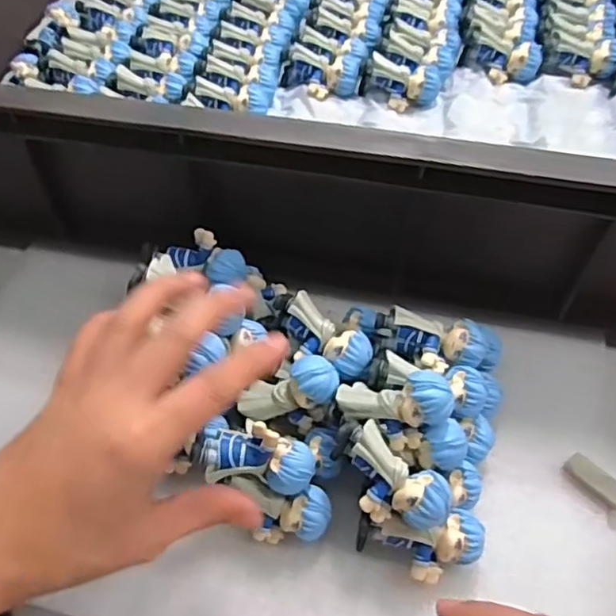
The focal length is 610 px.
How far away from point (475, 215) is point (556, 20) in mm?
249

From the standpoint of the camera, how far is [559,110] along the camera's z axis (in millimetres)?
495

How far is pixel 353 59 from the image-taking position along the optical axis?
0.499 metres

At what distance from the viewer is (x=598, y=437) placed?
364 millimetres

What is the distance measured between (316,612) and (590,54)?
466mm

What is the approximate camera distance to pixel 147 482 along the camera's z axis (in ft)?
0.715

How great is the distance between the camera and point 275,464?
0.967 feet

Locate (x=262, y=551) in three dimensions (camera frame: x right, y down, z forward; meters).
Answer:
(-0.025, 0.132, 0.312)

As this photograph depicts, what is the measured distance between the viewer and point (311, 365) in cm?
32.2

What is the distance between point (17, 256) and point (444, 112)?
34.2cm

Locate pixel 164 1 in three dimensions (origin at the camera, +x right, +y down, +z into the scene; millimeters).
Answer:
(-129, -265, 560)

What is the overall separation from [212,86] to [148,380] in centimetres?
30.5

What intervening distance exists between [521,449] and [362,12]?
395 mm

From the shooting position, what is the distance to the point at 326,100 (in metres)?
0.500

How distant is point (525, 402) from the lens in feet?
1.230

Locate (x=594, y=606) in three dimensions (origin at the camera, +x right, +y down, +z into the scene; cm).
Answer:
(14.4, 15.4, 30.2)

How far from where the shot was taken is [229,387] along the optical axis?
0.238 metres
